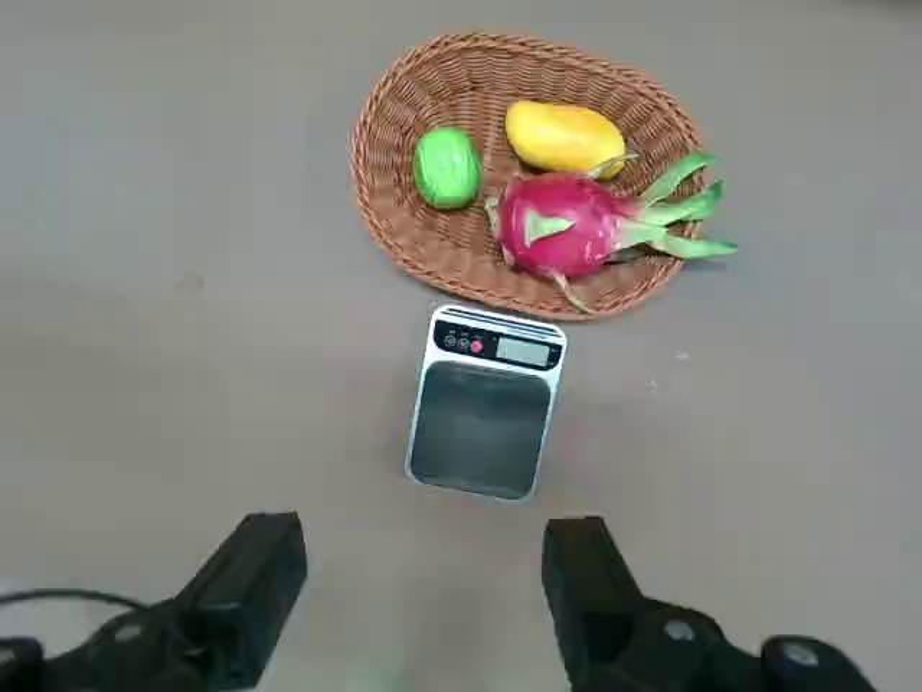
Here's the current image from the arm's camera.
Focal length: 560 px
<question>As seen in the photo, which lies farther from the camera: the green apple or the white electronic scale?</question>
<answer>The white electronic scale</answer>
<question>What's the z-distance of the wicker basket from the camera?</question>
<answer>Approx. 572 millimetres</answer>
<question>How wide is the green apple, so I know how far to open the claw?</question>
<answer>Approx. 65 millimetres</answer>
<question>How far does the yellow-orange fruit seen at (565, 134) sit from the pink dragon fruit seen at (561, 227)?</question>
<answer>Approx. 110 millimetres</answer>
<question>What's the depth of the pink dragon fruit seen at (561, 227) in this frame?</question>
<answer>Approx. 477 millimetres</answer>
